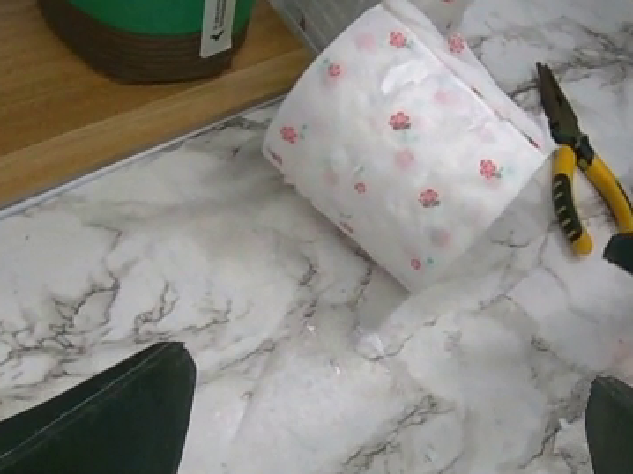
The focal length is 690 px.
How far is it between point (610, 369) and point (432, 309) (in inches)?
5.20

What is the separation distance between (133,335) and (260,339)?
6.2 centimetres

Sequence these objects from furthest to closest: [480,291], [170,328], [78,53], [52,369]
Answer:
[480,291], [78,53], [170,328], [52,369]

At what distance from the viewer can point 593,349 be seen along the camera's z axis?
0.43 m

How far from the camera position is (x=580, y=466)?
387mm

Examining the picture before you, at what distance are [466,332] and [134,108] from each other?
223 mm

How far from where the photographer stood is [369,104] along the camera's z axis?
33.2cm

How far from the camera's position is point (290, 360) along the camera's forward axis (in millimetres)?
364

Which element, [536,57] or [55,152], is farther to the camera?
[536,57]

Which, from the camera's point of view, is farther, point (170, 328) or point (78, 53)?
point (78, 53)

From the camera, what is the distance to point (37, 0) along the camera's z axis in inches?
15.46

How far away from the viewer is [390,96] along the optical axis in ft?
1.09

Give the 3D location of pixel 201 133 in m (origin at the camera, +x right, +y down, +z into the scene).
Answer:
(-0.063, -0.058, 0.410)

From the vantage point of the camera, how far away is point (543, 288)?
1.436 ft

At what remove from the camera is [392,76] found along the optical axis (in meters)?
0.33

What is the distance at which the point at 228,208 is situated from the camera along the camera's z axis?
39.4 centimetres

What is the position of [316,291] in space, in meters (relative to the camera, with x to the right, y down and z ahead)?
(0.001, 0.031, 0.387)

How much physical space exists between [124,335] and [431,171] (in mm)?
167

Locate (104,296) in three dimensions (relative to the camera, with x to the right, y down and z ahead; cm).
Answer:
(-10.2, 3.0, 35.1)

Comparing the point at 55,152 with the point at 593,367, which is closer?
the point at 55,152

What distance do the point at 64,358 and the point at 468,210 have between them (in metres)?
0.20

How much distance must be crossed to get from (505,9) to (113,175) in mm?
339

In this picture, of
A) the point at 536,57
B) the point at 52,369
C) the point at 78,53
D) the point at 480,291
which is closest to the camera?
the point at 52,369
